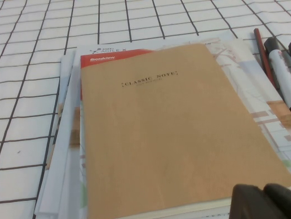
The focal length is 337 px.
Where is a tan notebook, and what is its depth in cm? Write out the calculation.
Location: (175, 128)
Edge pixels: (85, 142), (254, 121)
Apparent size = √((254 - 85)² + (142 - 121)²) = 170 px
Real size ≈ 14.0 cm
Distance from the camera = focal length · real size / apparent size = 337 · 14.0 / 170 = 27.8 cm
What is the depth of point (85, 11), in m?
0.592
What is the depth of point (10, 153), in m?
0.331
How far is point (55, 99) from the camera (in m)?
0.395
